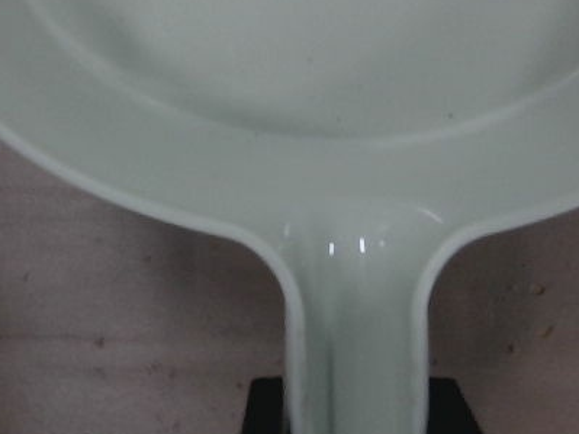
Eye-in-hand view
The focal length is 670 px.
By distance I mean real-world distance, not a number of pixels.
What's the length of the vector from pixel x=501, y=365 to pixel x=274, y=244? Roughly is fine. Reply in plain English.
Just about 11 cm.
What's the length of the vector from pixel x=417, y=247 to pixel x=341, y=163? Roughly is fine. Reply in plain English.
Just about 4 cm.
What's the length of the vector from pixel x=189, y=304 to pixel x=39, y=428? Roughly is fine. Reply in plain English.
Just about 7 cm.
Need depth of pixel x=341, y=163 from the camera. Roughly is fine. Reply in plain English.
18 cm from the camera.
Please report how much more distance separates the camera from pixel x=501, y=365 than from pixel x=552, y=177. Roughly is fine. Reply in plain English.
By about 7 cm.
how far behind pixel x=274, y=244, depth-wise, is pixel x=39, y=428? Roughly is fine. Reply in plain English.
9 cm.
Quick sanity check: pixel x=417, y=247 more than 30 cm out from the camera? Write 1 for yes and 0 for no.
0
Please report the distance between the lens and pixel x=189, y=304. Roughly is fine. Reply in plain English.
Around 22 cm.
